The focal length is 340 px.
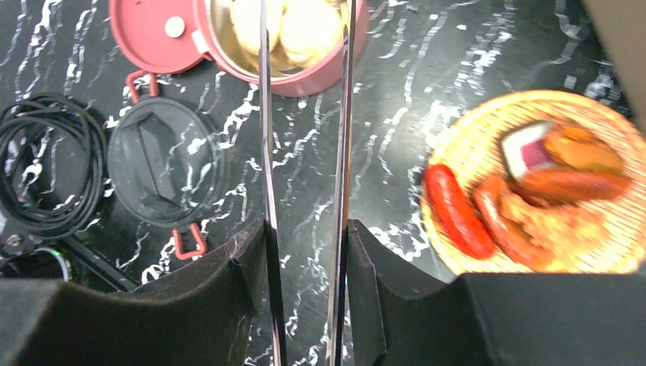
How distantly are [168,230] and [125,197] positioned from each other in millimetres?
61

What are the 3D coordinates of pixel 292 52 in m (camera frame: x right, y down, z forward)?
(-0.027, -0.115, 0.296)

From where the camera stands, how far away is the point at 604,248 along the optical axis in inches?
10.67

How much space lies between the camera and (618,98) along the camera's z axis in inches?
10.85

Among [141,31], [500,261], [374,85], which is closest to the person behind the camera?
[500,261]

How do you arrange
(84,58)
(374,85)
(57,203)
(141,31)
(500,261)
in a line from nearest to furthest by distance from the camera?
(500,261) < (374,85) < (141,31) < (84,58) < (57,203)

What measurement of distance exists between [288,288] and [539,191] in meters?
0.251

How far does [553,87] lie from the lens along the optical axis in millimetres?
287

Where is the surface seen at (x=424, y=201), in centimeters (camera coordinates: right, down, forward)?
(9.0, 1.6, 29.6)

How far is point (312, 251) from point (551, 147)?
0.229 m

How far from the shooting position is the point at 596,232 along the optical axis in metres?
0.224

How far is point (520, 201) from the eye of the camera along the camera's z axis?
0.256 meters

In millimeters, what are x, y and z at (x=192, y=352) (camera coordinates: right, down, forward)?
(-24, 31, 61)

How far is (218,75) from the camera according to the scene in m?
0.360

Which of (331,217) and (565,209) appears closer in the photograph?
(565,209)

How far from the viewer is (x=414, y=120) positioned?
1.037 feet

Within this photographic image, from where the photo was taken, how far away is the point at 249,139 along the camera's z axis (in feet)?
1.171

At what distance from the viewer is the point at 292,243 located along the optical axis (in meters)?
0.354

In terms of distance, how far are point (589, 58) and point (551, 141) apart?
99 mm

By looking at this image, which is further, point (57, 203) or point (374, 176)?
point (57, 203)

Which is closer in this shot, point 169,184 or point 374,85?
point 374,85

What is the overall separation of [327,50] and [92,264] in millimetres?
390

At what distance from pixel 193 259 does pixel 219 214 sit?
6.4 cm
